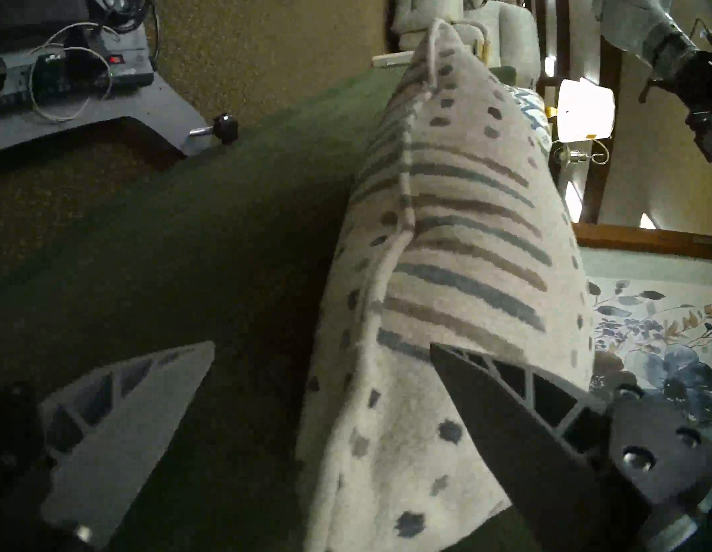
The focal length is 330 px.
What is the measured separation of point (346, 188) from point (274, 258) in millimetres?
137

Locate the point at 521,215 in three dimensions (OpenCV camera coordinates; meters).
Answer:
(0.109, -0.039, 0.213)

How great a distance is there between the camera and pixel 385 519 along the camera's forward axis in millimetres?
123

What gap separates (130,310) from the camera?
0.203 meters

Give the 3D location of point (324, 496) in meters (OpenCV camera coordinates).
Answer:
(-0.011, 0.082, 0.115)

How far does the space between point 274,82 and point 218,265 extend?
99.2 centimetres

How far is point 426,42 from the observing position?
0.287 m

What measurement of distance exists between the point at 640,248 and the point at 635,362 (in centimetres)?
92.0

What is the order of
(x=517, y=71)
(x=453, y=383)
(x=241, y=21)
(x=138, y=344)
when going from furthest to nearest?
(x=517, y=71) → (x=241, y=21) → (x=138, y=344) → (x=453, y=383)

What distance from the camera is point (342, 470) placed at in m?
0.124

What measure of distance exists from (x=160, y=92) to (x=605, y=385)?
163.2 cm

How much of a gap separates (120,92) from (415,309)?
599 millimetres

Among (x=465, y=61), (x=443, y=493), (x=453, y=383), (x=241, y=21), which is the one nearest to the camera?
(x=453, y=383)

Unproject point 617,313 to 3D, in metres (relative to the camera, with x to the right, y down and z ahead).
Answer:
(1.200, 0.176, 1.405)

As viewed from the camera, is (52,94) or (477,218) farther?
(52,94)

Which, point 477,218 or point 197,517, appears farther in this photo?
point 477,218

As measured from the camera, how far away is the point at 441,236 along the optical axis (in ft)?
0.641

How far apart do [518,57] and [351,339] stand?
9.983 ft

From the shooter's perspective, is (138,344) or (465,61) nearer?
(138,344)

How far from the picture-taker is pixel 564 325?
0.661 feet

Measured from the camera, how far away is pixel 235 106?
84.1cm

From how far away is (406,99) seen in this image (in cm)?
27.2

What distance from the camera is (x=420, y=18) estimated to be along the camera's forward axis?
193.6cm
